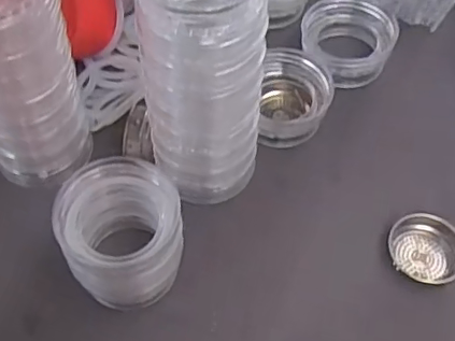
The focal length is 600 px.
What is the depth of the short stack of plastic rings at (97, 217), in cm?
35.7
